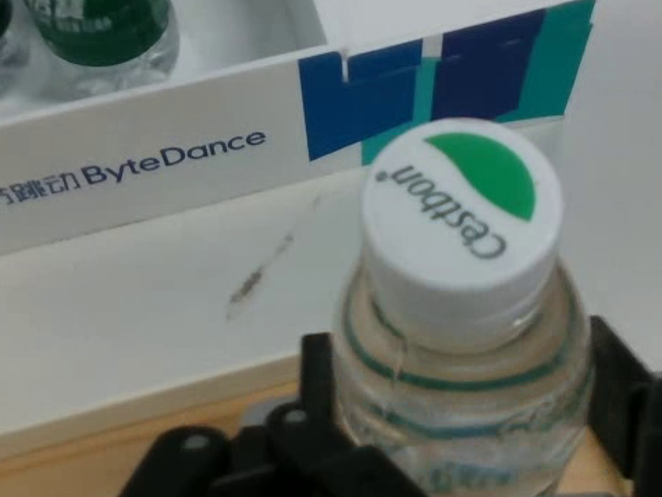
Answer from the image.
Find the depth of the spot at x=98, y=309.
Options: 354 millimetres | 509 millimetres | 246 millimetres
354 millimetres
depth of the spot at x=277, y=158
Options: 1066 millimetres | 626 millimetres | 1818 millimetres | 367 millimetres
367 millimetres
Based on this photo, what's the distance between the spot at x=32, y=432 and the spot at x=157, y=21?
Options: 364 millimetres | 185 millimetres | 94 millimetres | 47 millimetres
185 millimetres
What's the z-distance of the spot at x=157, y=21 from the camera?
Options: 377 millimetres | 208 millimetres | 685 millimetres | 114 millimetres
377 millimetres
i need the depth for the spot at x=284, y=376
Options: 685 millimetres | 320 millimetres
320 millimetres
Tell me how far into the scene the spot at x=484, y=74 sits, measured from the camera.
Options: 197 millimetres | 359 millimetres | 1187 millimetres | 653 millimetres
359 millimetres
